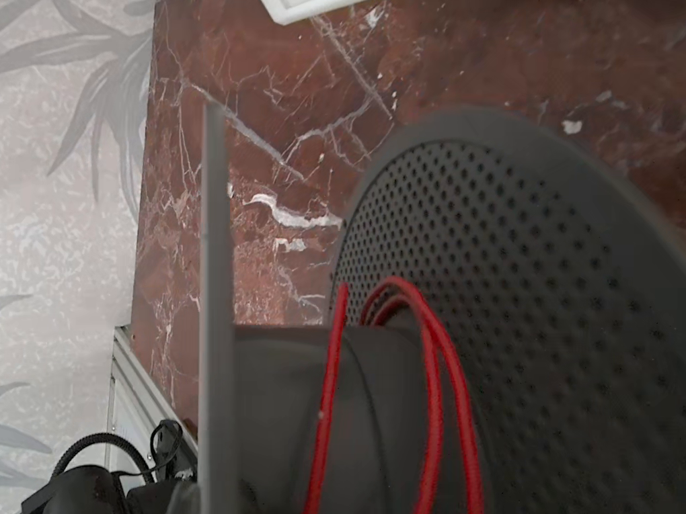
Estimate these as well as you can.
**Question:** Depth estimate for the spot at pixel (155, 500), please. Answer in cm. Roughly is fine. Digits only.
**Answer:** 37

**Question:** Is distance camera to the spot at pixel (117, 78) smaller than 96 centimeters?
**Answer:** yes

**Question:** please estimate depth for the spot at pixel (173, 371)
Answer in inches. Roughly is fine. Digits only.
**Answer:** 19

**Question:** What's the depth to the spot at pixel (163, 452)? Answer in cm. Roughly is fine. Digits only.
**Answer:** 46

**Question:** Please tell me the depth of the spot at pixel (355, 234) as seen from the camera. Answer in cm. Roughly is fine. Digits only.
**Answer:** 20

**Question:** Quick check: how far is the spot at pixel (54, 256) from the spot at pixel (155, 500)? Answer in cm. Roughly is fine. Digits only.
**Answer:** 36

